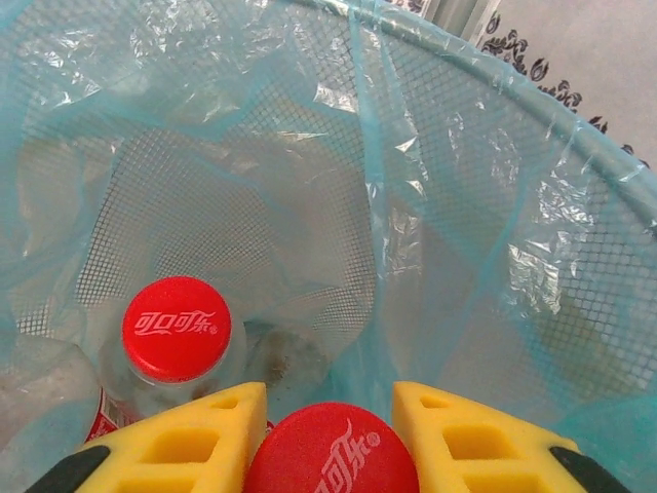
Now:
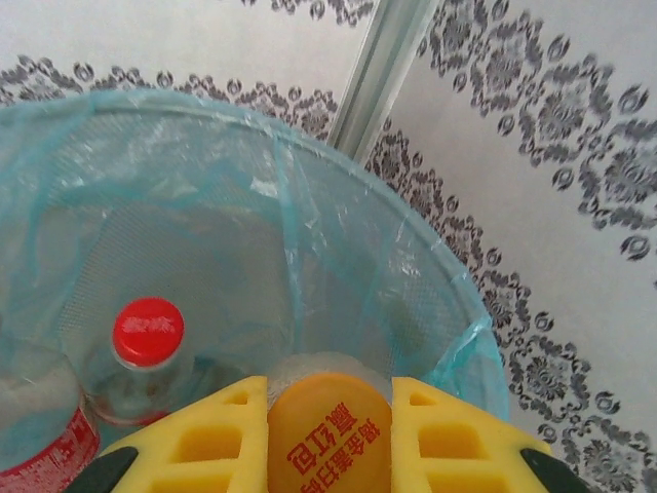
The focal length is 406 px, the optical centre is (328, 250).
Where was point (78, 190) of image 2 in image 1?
[68, 112]
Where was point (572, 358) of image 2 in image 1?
out of view
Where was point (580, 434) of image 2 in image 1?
out of view
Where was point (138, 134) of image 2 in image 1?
[143, 17]
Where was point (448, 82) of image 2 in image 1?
out of view
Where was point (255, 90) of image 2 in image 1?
out of view
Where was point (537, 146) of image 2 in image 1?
out of view
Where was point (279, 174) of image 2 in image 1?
[358, 73]
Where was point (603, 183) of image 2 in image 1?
out of view
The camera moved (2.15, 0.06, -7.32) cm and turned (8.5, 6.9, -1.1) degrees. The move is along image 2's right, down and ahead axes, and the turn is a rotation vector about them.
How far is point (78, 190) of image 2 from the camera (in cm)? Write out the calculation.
In image 1: (68, 112)
Lens distortion: small
Without the rotation = (68, 112) rotated by (-8.5, -6.9, 1.1) degrees = (8, 162)
Parallax in x = 8 - 78 = -70 px
Pixels from centre = 8 - 328 = -320 px
Depth = (focal length × move right - pixels from centre × move ahead) / parallax = (406 × 2.15 - (-320) × (-7.32)) / (-70) = (872.9 - 2342.4) / (-70) = -1469.5 / (-70) = 21.0 cm
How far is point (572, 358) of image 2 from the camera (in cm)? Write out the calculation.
In image 1: out of view, so can't triangulate
Estimated depth ≈ 26.2 cm
